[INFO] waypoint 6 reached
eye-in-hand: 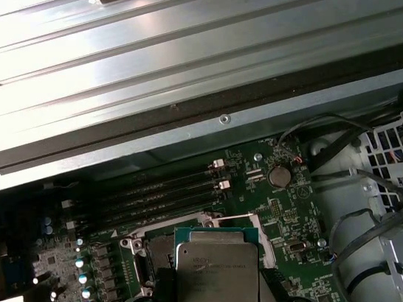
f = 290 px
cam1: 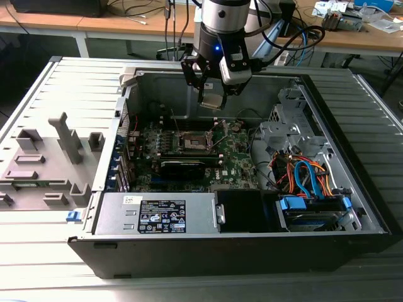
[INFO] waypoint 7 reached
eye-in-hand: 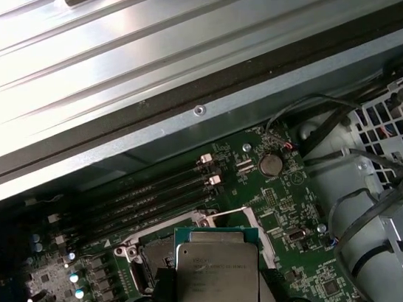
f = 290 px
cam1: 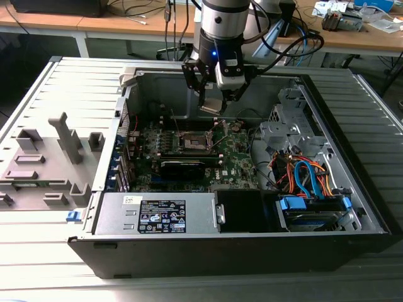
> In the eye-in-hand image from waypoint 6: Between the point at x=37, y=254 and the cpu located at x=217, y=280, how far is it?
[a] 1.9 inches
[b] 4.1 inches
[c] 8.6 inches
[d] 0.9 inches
[c]
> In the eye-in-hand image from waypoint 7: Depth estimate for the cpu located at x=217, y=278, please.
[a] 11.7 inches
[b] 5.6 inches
[b]
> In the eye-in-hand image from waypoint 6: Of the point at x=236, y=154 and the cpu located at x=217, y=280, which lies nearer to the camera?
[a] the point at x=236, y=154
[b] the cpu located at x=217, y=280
[b]
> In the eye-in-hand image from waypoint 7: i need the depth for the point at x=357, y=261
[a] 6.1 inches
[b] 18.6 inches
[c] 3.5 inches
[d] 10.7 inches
[d]
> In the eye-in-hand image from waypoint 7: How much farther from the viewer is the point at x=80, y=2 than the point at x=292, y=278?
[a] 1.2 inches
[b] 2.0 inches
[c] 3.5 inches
[b]
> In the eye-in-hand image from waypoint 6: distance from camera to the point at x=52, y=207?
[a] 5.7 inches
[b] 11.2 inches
[b]
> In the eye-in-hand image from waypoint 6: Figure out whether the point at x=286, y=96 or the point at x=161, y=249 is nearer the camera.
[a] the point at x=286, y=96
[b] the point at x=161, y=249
[a]
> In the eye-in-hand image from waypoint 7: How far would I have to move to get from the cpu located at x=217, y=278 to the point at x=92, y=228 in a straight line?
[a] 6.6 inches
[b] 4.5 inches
[a]
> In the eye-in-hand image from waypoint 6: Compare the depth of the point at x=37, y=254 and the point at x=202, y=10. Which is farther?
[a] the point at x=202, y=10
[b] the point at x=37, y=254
[a]
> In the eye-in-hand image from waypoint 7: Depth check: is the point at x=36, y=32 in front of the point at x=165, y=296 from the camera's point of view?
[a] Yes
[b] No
[b]
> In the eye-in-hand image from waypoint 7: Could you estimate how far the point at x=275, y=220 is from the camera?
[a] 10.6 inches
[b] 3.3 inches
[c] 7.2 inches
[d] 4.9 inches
[a]
